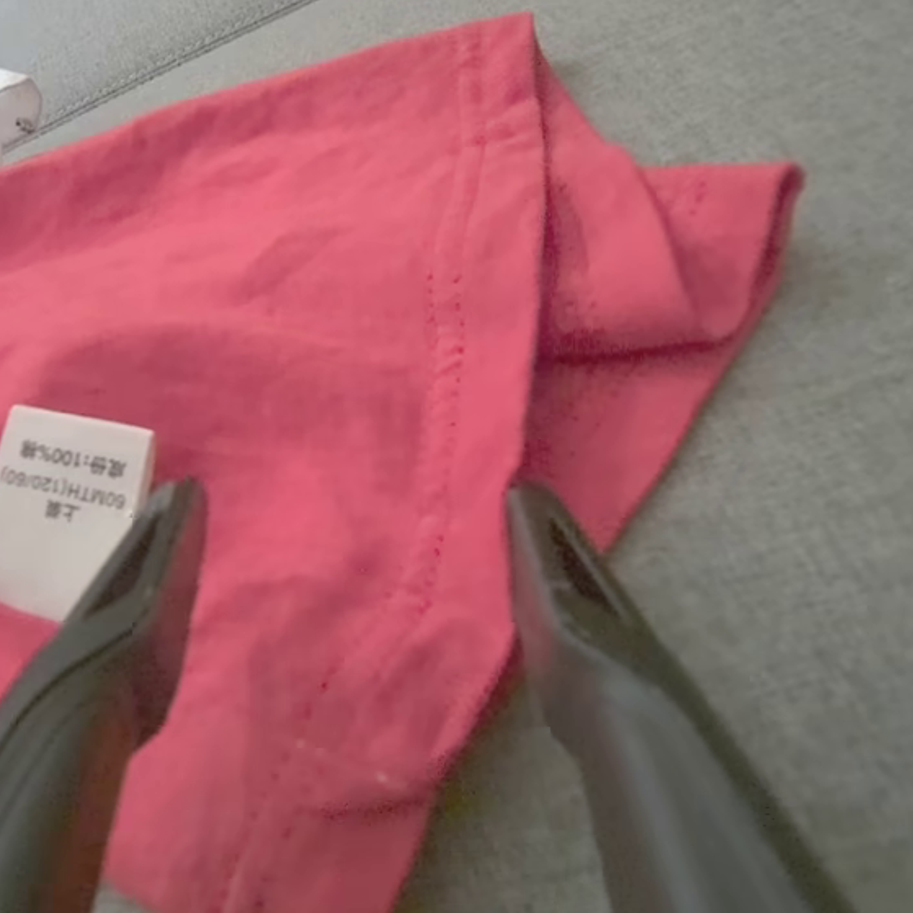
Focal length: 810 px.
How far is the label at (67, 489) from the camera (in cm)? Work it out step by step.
Physical size: about 3.1 cm
Endpoints: (34, 616), (86, 417)
Size in pixels = sqrt((86 - 34)^2 + (616 - 417)^2) = 206 px
Depth = focal length * physical size / size in pixels = 810 * 3.1 / 206 = 12.2 cm
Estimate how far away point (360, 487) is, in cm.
11.6
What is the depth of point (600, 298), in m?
0.12
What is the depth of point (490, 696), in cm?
9.9
